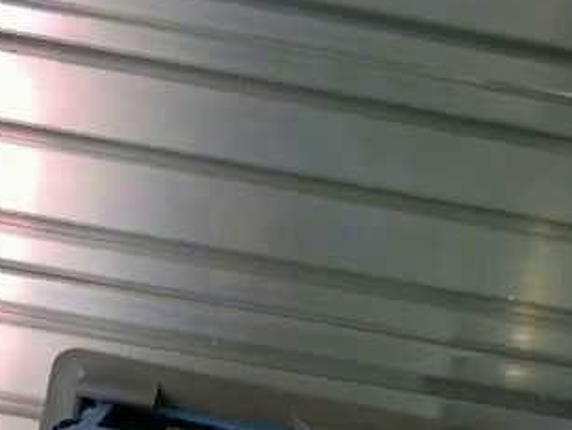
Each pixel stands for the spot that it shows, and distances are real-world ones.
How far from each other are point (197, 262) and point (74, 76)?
9.9cm

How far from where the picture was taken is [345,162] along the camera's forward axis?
33.8 cm

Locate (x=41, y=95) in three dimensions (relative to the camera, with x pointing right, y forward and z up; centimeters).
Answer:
(-10.9, 32.4, 5.3)

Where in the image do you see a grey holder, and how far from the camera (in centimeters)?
(102, 382), 28.7 centimeters

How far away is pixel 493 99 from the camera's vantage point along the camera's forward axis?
35.1cm

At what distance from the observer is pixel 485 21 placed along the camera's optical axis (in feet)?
1.162

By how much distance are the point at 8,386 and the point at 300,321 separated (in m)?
0.133

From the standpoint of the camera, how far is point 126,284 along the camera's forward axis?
0.319m

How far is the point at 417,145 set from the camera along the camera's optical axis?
343mm

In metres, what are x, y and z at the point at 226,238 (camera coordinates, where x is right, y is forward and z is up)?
(-0.027, 0.327, -0.011)

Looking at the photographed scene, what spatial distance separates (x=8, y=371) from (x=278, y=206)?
14.0 centimetres

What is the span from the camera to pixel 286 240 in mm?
330

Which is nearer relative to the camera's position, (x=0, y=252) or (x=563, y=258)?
(x=0, y=252)

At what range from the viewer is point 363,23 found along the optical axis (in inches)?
13.71

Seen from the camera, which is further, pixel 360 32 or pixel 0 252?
pixel 360 32

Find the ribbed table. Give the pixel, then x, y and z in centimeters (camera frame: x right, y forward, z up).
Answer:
(358,119), at (3.2, 34.1, 4.2)

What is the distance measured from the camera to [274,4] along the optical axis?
34.3cm

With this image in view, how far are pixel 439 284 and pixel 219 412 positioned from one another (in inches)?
4.50
